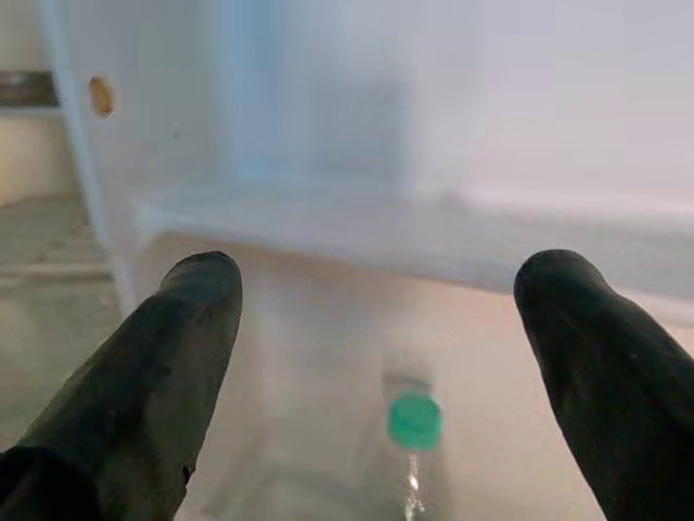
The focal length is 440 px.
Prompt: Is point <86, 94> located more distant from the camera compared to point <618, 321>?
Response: Yep

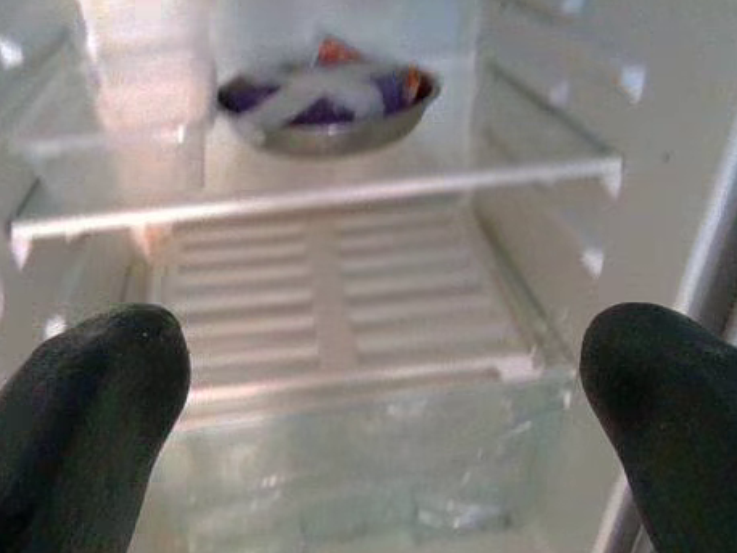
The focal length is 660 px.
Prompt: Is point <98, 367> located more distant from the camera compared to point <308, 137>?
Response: Nope

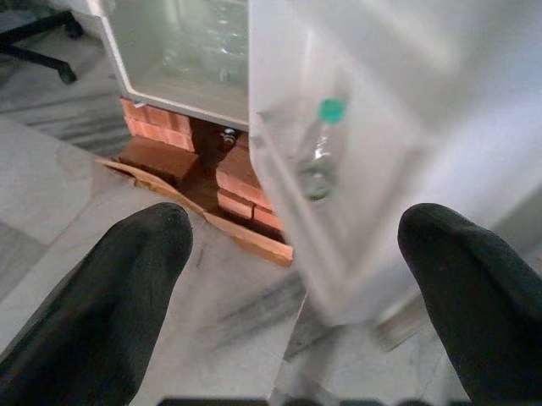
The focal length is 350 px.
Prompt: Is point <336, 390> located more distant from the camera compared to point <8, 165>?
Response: Nope

